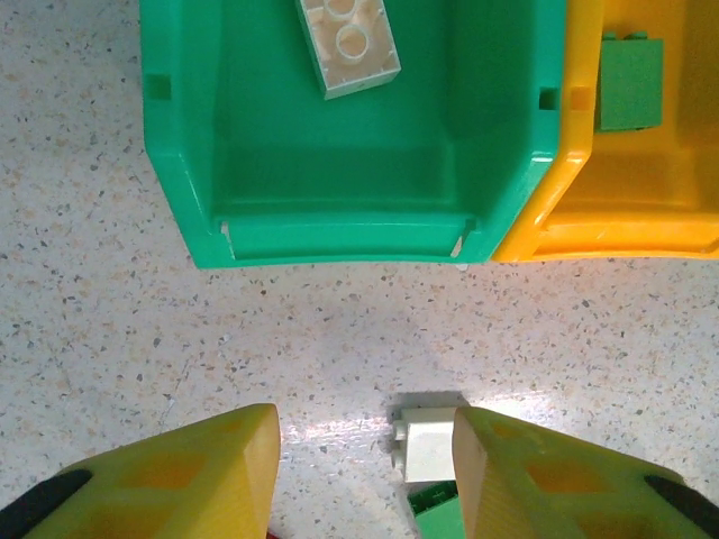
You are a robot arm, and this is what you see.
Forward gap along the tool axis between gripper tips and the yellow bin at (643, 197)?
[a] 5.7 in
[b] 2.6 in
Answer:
a
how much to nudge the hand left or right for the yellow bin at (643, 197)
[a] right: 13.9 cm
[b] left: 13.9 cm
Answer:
a
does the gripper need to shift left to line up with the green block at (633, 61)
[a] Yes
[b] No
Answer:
b
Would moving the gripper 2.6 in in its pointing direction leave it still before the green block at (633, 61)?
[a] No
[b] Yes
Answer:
b
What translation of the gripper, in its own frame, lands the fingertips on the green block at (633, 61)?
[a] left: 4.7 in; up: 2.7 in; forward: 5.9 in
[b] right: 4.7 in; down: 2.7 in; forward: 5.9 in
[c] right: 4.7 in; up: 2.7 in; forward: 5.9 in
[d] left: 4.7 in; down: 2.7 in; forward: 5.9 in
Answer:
c
